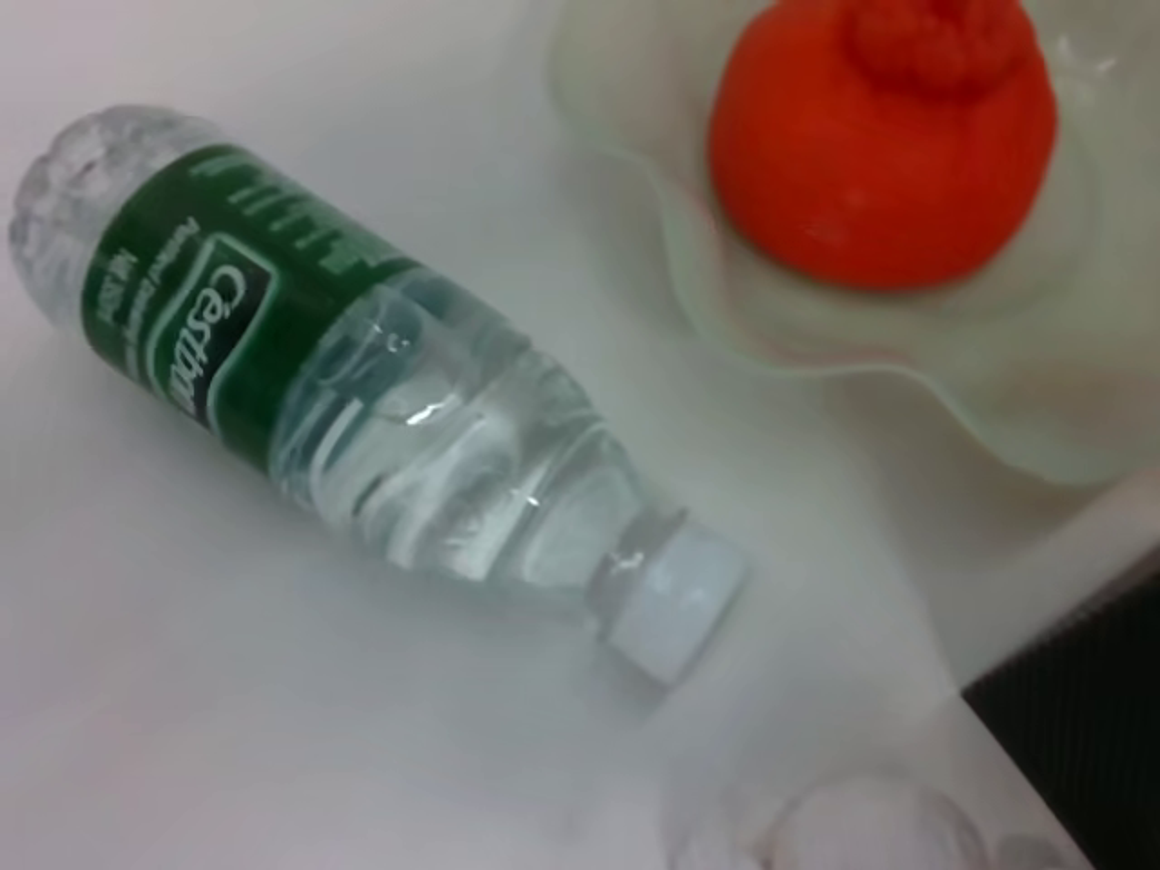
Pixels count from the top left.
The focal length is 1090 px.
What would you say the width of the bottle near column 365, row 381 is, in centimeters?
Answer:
5.7 cm
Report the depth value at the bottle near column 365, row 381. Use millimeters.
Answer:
222 mm
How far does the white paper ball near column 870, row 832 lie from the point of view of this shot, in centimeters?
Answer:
24.2 cm
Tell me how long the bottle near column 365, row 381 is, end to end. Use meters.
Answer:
0.178 m
